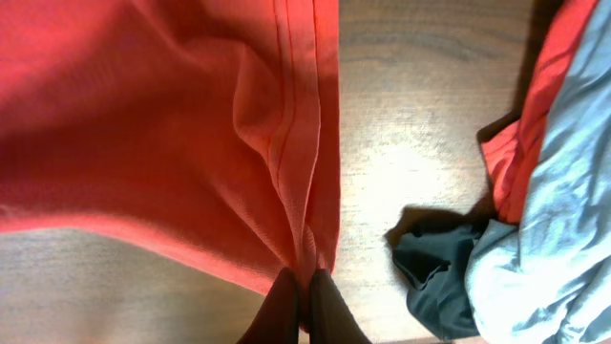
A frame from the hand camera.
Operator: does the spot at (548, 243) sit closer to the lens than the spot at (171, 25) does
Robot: no
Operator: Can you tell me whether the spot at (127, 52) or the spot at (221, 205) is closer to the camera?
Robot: the spot at (127, 52)
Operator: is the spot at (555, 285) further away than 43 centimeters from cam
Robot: no
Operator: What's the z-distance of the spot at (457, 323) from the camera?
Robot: 31.3 centimeters
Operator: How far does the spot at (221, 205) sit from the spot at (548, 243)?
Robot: 21.9 centimeters
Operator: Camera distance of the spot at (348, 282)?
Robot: 27.2 centimeters
